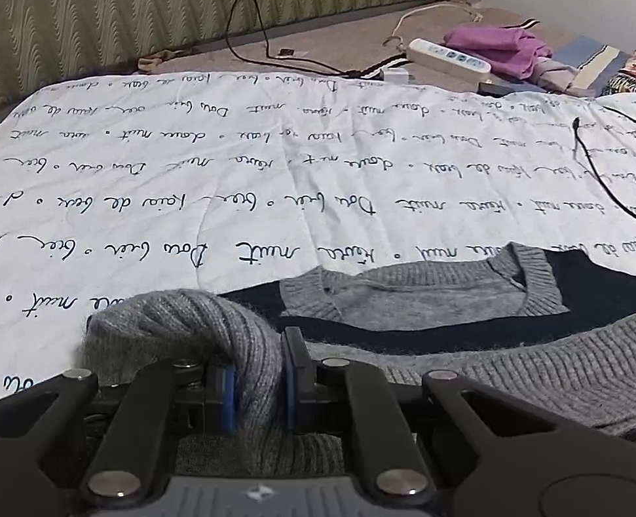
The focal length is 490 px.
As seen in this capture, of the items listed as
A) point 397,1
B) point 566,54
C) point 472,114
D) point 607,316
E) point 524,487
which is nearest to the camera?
point 524,487

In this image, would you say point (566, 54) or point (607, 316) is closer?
point (607, 316)

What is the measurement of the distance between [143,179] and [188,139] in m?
0.087

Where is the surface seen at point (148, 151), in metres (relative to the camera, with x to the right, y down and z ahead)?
(-0.170, -0.107, 0.465)

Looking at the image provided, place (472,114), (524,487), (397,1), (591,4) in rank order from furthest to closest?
(591,4) > (397,1) > (472,114) > (524,487)

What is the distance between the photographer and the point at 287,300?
313 mm

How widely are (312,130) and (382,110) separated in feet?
0.339

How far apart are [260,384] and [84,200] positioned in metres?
0.344

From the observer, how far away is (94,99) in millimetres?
541

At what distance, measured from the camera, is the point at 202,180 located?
42.6 centimetres

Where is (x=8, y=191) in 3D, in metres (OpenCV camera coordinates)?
(-0.279, -0.057, 0.379)

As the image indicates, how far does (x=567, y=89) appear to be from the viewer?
2.926 feet

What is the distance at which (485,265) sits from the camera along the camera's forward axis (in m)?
0.356

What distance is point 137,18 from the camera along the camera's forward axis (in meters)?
0.769

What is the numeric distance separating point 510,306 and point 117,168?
0.364 m

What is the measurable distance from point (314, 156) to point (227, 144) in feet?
0.305

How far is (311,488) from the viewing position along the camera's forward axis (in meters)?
0.061

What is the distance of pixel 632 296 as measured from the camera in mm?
335

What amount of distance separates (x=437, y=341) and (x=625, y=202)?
33.2 cm

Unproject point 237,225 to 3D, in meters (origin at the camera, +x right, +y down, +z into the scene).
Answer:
(-0.062, -0.025, 0.377)

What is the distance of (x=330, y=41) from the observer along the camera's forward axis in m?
1.035

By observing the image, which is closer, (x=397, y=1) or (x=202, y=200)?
(x=202, y=200)
